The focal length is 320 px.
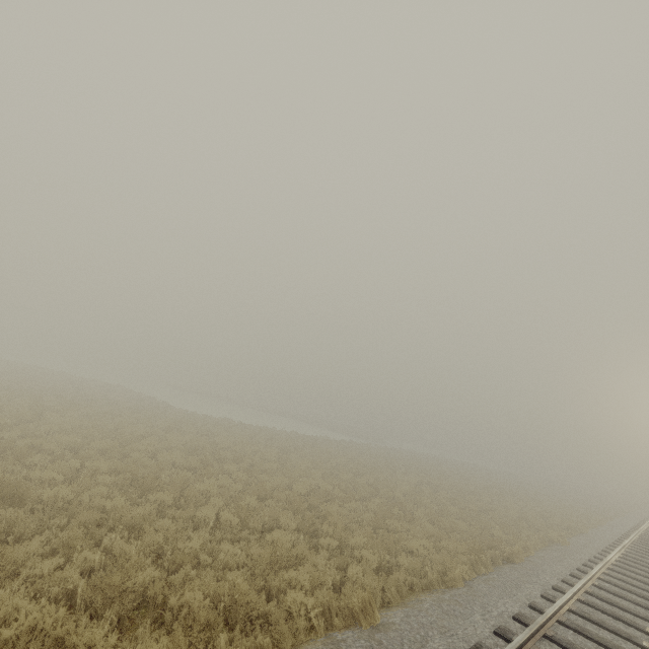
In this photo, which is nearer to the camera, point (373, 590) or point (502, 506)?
point (373, 590)

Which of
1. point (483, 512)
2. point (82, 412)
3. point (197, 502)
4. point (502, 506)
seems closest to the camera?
point (197, 502)

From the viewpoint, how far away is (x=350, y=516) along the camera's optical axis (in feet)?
38.3

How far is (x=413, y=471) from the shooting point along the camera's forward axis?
91.4 feet

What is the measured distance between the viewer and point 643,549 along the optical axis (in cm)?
1653

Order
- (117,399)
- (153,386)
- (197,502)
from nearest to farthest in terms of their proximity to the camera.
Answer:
(197,502), (117,399), (153,386)

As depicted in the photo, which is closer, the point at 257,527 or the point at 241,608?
the point at 241,608

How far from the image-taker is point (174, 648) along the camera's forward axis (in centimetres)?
425

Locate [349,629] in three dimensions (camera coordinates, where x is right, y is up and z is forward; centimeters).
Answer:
(45, -547, 582)

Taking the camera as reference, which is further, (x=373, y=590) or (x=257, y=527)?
(x=257, y=527)

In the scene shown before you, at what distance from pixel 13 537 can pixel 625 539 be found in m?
26.3

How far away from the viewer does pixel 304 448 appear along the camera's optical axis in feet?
83.1

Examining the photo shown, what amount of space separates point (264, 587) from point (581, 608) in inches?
310

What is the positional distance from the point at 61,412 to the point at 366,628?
1946cm

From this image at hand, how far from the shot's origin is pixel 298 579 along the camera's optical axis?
677 cm

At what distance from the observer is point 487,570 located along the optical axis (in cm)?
995

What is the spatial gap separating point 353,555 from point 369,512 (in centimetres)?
359

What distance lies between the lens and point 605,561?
39.2 ft

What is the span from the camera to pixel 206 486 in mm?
10742
